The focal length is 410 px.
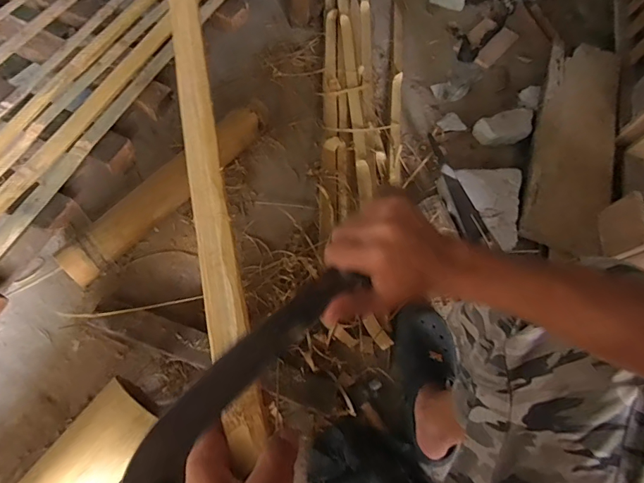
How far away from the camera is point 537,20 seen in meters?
1.27

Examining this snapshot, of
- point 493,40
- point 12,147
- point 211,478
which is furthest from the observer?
point 493,40

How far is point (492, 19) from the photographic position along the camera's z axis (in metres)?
1.31

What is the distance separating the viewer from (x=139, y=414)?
2.157 feet

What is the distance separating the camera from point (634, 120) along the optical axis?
40.86 inches

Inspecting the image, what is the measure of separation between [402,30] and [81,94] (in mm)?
991

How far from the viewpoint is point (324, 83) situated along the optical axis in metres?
1.14

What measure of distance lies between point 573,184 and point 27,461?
1.27 metres

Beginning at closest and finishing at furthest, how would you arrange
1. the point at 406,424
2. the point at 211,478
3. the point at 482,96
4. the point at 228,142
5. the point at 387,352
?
1. the point at 211,478
2. the point at 406,424
3. the point at 387,352
4. the point at 228,142
5. the point at 482,96

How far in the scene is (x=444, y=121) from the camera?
3.723ft

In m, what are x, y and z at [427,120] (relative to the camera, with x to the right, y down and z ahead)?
(0.287, -0.341, 1.148)

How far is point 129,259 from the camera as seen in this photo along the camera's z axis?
898 mm

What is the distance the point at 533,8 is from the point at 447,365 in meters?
1.16

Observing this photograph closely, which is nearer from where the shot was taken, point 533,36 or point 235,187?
point 235,187

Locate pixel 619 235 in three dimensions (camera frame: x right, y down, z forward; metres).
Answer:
(0.611, -0.022, 0.924)

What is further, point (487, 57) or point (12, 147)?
point (487, 57)

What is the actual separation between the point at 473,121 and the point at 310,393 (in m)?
0.82

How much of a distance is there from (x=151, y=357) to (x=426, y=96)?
3.209 feet

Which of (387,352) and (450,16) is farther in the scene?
(450,16)

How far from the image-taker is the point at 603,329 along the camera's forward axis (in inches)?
14.47

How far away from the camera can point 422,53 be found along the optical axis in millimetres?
1222

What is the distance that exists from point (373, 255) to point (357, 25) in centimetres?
113.6

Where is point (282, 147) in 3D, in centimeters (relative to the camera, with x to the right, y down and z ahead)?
(-10.7, -25.3, 105.6)
